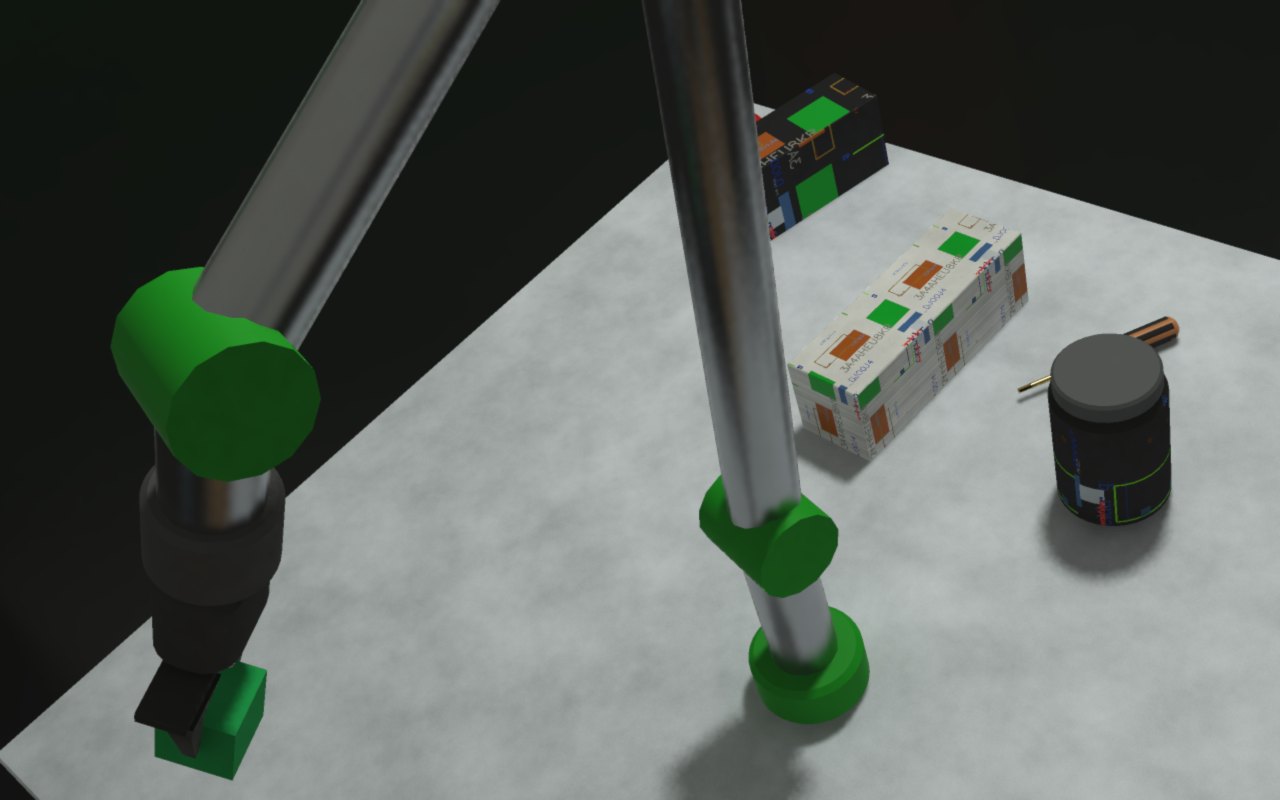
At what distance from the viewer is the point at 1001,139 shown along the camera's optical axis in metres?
2.331

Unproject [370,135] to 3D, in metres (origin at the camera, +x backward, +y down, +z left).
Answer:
(-0.559, -0.095, 0.097)

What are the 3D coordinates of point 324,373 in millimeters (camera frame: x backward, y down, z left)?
(-2348, -40, 476)

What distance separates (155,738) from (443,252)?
1.806 metres

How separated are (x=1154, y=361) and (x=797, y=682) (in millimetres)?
301

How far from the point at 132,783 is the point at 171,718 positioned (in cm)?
49.5

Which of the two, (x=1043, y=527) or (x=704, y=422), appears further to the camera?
(x=704, y=422)

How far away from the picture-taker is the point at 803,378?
112.1 centimetres

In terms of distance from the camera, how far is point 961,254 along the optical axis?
1.160 metres

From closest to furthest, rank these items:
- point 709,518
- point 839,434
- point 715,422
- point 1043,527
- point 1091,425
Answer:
point 715,422 < point 709,518 < point 1091,425 < point 1043,527 < point 839,434

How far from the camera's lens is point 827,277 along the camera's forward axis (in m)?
1.286

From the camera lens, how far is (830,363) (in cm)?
111.4

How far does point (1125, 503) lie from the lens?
3.325ft

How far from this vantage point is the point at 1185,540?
101.6 centimetres

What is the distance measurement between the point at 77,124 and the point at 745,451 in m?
2.618

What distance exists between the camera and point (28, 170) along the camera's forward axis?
302.4cm

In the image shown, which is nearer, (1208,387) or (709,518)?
(709,518)

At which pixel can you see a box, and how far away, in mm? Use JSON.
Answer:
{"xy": [818, 149], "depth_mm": 1314}
